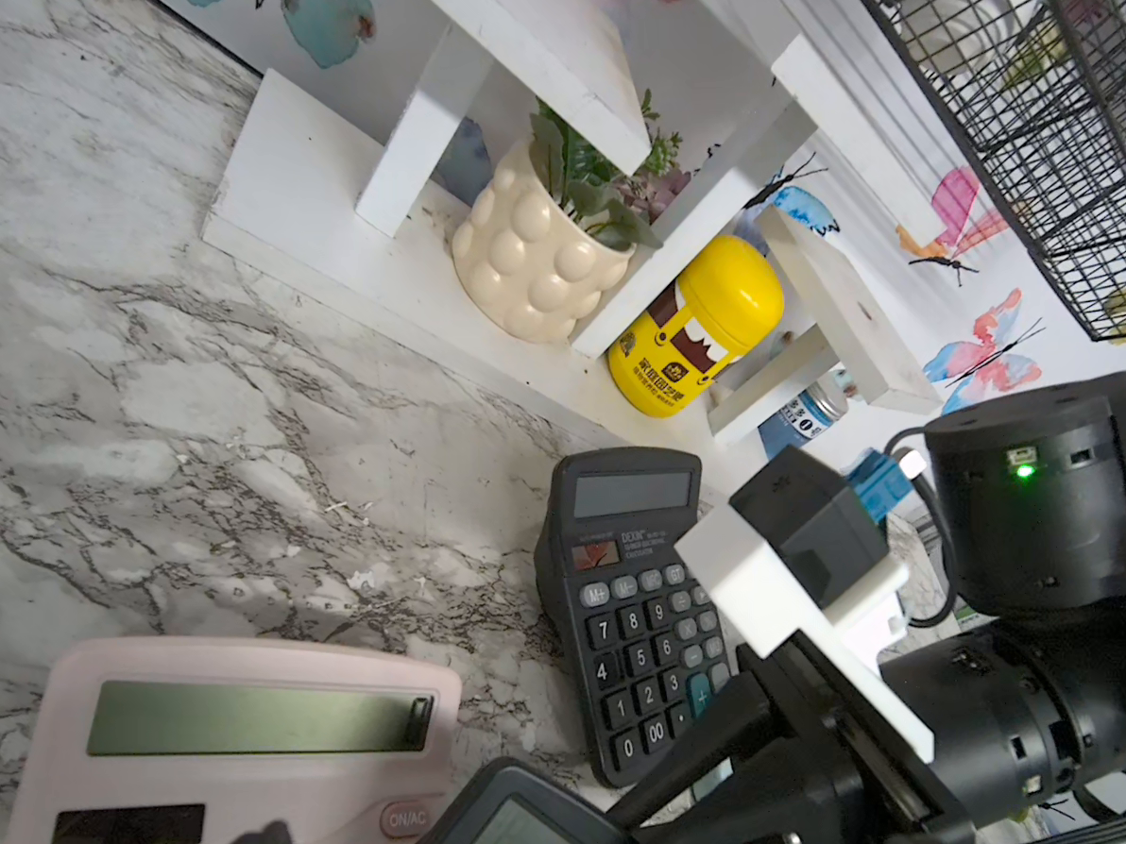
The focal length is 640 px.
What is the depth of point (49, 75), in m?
0.29
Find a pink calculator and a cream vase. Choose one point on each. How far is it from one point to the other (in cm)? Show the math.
Pink calculator: pixel (195, 740), depth ≈ 18.0 cm
Cream vase: pixel (535, 272), depth ≈ 37.8 cm
Gap in the image plane ≈ 20.9 cm
Depth gap = 37.8 - 18.0 = 19.8 cm
Total distance = √(gap in the image plane² + depth gap²) = √(20.9² + 19.8²) = 28.8 cm
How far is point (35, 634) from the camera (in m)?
0.20
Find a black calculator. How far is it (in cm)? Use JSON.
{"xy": [629, 610], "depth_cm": 31.1}
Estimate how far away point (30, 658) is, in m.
0.19
